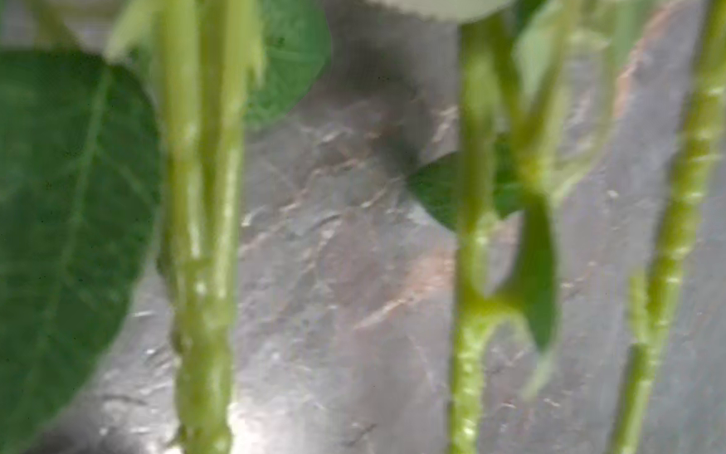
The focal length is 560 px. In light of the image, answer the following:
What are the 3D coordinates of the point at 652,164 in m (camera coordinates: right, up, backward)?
(0.079, 0.015, -0.198)

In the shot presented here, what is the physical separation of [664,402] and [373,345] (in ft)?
0.507

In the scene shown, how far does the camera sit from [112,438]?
0.086 m

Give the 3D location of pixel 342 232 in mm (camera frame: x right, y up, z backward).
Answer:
(-5, -1, -116)

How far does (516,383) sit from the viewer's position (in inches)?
6.63

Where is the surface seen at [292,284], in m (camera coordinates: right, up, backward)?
(-0.014, -0.010, -0.109)

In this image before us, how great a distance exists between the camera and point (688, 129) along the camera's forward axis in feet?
0.405

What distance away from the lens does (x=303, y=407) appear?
0.115 metres

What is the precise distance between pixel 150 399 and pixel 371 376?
54mm

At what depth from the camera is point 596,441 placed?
207 mm

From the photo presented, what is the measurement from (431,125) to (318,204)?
32mm

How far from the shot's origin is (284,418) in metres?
0.112

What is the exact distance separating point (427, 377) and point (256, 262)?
0.059m

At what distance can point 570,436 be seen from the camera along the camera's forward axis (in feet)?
0.637

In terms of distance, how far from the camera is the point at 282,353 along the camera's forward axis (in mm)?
109

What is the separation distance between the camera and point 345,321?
0.120m

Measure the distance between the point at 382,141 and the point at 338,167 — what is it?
12 mm
